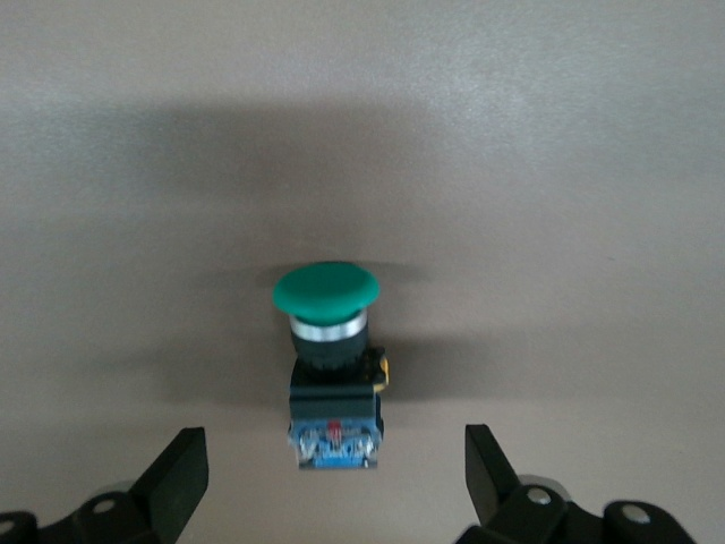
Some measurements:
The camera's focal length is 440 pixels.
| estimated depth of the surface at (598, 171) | 6.3 in |
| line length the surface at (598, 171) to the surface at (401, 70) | 3.2 in |
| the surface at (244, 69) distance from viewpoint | 5.9 in |
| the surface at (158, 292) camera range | 7.1 in |
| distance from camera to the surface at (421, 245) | 6.7 in |
